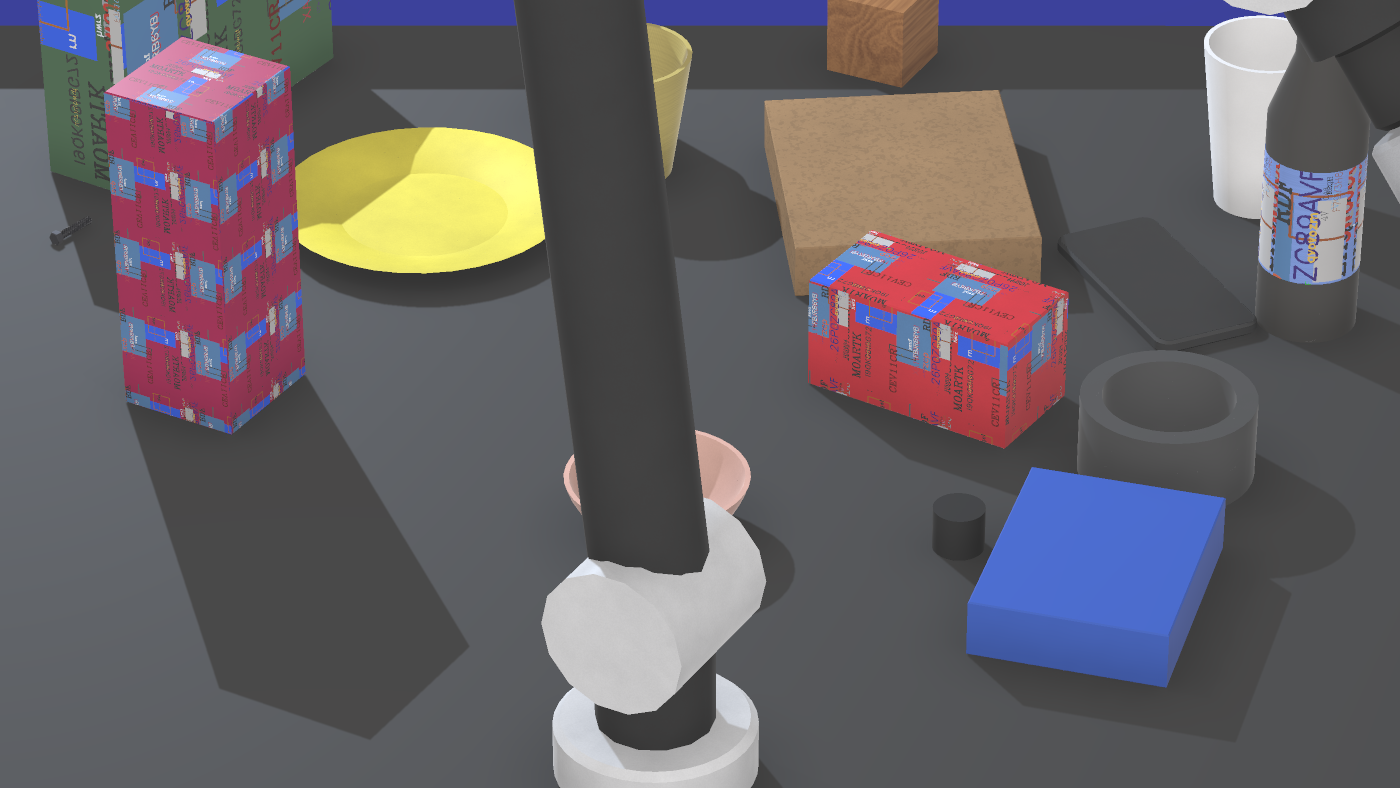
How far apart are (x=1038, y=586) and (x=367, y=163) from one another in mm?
643

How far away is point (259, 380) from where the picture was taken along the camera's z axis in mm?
2991

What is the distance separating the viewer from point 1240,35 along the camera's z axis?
3.187 metres

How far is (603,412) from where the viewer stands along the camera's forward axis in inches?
100.71

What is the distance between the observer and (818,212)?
313.0 cm

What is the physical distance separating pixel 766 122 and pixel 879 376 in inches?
12.02

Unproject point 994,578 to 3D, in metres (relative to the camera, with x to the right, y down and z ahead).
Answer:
(0.159, 0.099, 2.791)

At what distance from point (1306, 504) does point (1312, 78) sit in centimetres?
25.5

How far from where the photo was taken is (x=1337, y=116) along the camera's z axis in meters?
2.990

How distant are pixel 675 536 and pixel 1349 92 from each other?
1.990 feet

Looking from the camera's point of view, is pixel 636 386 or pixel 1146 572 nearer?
pixel 636 386

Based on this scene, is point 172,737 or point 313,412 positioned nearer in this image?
point 172,737

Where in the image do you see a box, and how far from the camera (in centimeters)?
(206, 233), 291.5 centimeters

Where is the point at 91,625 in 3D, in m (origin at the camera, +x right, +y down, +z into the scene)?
(-0.331, 0.126, 2.815)

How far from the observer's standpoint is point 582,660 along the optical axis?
2626 millimetres

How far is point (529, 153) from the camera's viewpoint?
323.3cm

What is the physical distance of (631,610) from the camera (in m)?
2.593

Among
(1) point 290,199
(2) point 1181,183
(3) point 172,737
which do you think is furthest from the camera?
(2) point 1181,183
